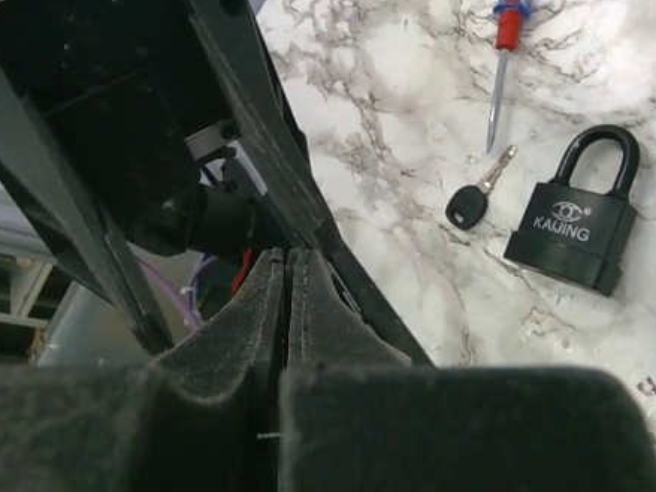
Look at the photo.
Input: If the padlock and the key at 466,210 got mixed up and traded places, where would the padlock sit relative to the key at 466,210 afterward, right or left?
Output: left
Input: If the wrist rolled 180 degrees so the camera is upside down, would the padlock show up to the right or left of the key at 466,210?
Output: left
